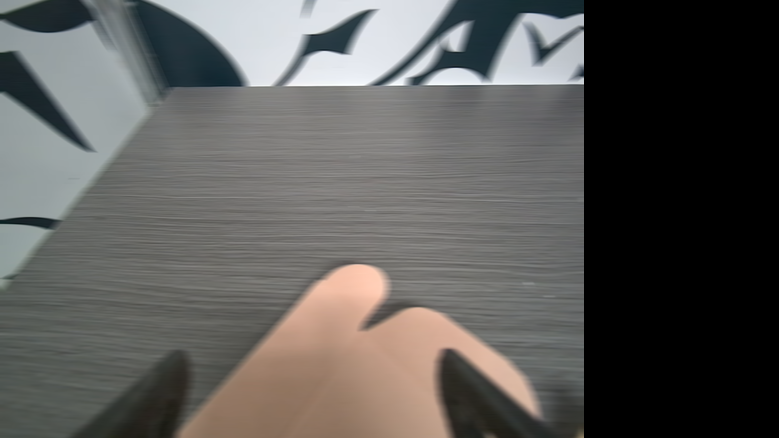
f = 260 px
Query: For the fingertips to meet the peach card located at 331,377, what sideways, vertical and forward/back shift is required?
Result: right by 1.3 cm; down by 5.8 cm; forward by 3.4 cm
